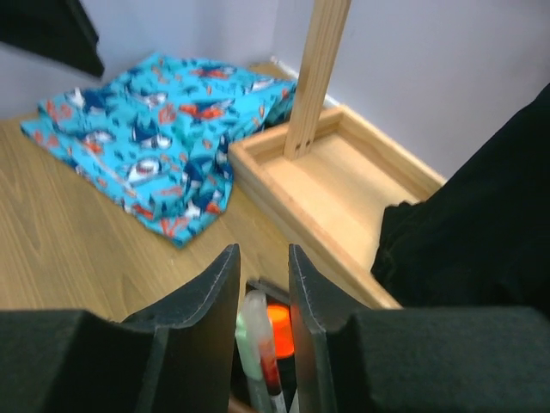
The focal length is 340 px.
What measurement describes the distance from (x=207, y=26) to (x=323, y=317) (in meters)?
0.719

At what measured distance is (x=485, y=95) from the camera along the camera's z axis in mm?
467

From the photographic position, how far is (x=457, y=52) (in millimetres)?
474

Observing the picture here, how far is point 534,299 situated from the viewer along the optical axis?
0.277 m

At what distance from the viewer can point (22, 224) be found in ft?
1.324

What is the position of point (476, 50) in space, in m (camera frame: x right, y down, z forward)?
(0.271, -0.215, 0.454)

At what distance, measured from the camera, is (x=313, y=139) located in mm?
536

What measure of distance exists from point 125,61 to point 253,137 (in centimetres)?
32.2

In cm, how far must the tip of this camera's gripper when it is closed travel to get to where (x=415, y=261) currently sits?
25.5

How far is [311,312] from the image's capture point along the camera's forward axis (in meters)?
0.076

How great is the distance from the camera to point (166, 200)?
418mm

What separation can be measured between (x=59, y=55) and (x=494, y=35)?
0.490 m

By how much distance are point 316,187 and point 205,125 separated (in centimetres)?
18.8

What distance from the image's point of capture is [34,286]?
0.358 meters

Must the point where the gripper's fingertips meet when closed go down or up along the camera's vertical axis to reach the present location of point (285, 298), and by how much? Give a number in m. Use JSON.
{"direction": "down", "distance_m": 0.044}

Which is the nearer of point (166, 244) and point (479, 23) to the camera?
point (166, 244)

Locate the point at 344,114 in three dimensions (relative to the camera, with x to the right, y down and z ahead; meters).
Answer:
(0.113, -0.160, 0.571)

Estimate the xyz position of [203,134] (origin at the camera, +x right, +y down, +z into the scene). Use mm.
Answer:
(-106, -105, 483)

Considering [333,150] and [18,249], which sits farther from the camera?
[333,150]

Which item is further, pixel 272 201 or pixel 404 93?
pixel 404 93

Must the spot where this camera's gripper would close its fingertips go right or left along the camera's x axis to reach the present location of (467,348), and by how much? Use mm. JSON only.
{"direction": "right", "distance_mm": 24}

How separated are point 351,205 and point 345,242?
0.070 meters

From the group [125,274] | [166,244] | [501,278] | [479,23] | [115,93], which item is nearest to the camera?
[501,278]

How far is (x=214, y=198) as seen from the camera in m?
0.458

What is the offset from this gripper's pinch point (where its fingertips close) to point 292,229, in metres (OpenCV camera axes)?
(0.025, 0.006, 0.272)

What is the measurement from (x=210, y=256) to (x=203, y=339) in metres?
0.342

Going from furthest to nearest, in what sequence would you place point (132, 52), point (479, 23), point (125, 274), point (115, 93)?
point (132, 52), point (115, 93), point (479, 23), point (125, 274)
